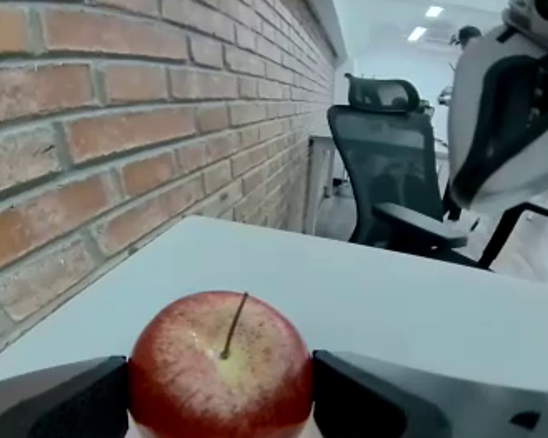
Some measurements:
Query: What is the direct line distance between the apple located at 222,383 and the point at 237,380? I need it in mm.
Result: 5
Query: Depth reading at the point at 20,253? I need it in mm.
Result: 155
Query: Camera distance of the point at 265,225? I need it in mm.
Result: 872
